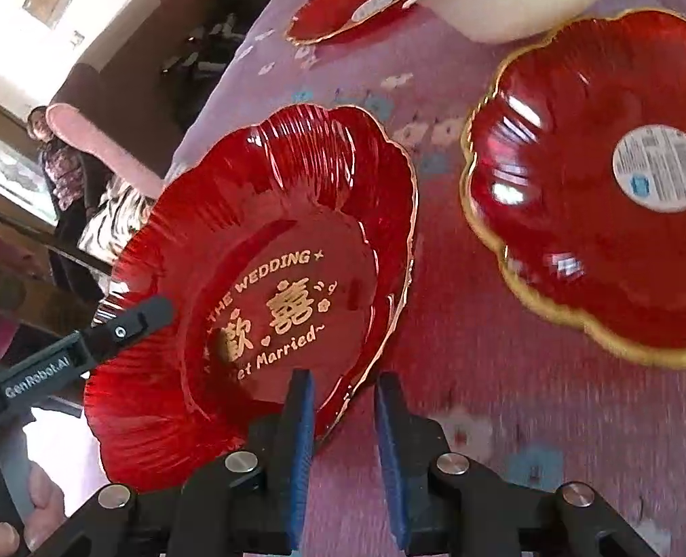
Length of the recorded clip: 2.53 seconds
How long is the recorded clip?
2.53 seconds
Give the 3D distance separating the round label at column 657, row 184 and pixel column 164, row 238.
25.9 centimetres
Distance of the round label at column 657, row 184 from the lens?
12.5 centimetres
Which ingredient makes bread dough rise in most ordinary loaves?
Yeast
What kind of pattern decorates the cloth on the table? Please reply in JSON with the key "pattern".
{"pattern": "flowers"}
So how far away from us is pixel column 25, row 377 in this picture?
13.3 centimetres
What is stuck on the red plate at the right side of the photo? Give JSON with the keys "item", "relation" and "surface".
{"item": "round white sticker", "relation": "on", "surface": "red plate"}
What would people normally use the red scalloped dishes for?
Serving food or snacks
